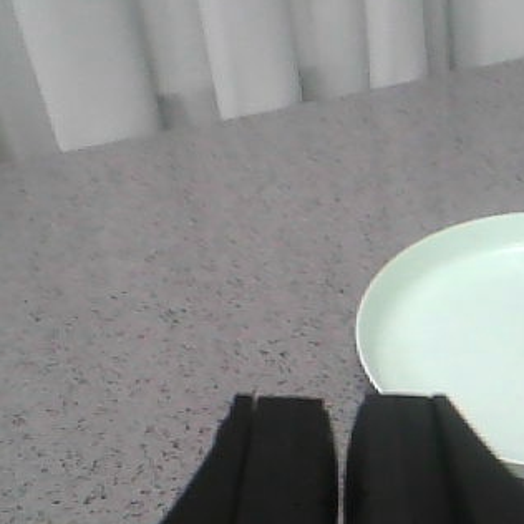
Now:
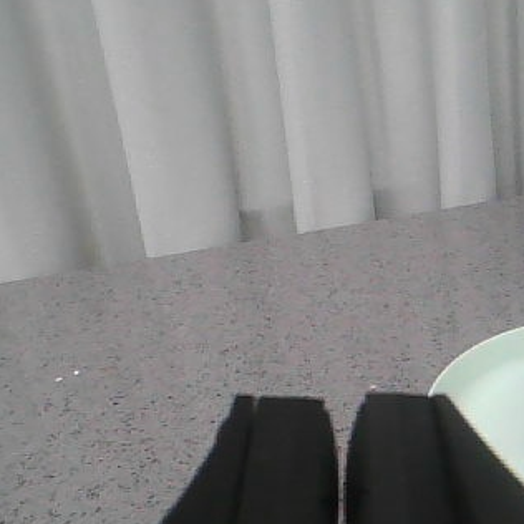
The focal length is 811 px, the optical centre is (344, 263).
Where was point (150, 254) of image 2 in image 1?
[62, 147]
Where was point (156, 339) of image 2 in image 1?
[76, 244]
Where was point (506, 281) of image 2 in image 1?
[439, 171]
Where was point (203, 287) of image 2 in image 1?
[123, 184]
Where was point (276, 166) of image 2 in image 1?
[194, 46]
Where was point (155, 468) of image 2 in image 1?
[83, 389]
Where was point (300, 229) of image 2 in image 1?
[223, 114]
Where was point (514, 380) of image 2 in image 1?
[448, 282]
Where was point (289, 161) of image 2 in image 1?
[208, 42]
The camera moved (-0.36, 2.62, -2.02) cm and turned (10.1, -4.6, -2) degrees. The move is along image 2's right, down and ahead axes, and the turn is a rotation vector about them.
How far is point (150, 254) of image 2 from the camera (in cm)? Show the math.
Same point in image 1: (62, 147)
Lens distortion: small
Without the rotation = (62, 147) rotated by (-10.1, 4.6, 2) degrees = (137, 284)
Parallax in y = 284 - 254 = 30 px
Pixels from centre = 284 - 263 = 21 px
Depth = (focal length · move down - pixels from centre · move ahead) / parallax = (811 · 2.62 - 21 · (-2.02)) / 30 = (2124.82 - (-42.42)) / 30 = 2167.24 / 30 = 72.2 cm
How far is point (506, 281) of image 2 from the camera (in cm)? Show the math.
Same point in image 1: (439, 171)
Lens distortion: small
Without the rotation = (439, 171) rotated by (-10.1, 4.6, 2) degrees = (506, 319)
Parallax in y = 319 - 281 = 38 px
Pixels from centre = 319 - 263 = 56 px
Depth = (focal length · move down - pixels from centre · move ahead) / parallax = (811 · 2.62 - 56 · (-2.02)) / 38 = (2124.82 - (-113.12)) / 38 = 2237.94 / 38 = 58.9 cm
